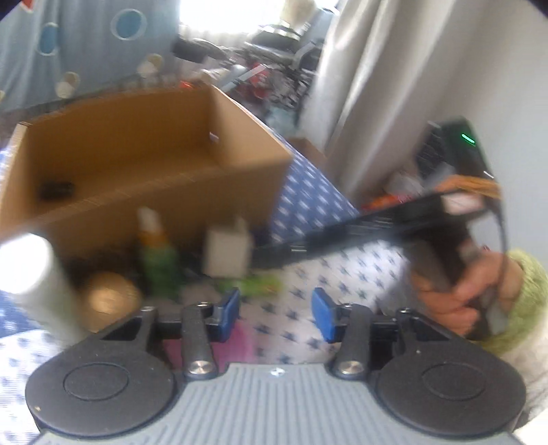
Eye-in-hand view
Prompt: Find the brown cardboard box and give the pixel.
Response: (137, 154)

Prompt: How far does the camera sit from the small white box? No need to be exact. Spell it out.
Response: twenty-five centimetres

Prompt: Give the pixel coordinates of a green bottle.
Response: (158, 257)

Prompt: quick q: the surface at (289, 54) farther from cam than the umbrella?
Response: not visible

